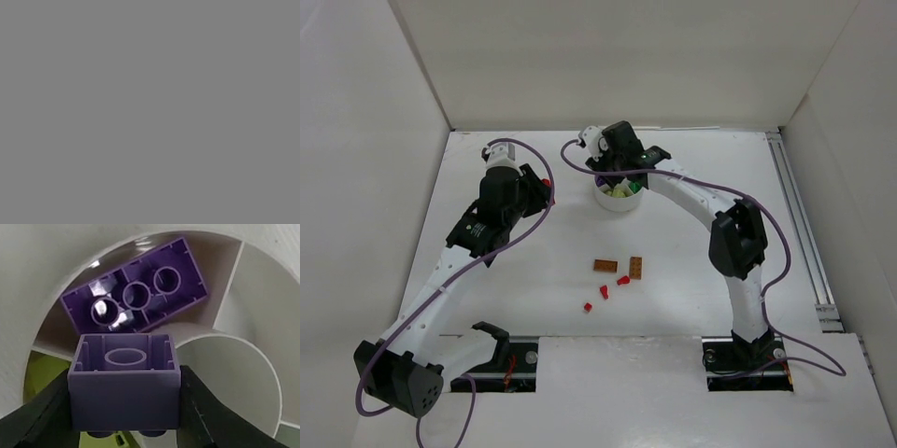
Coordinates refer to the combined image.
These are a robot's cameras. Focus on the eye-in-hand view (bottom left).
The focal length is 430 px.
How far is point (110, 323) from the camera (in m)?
0.191
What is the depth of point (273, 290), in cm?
21.7
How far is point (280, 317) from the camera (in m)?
0.227
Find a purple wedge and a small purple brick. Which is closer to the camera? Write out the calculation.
Purple wedge: pixel (140, 288), depth ~ 19.4 cm
Small purple brick: pixel (122, 381), depth ~ 12.2 cm
Compare the depths: 12.2 < 19.4
Closer to the camera: small purple brick
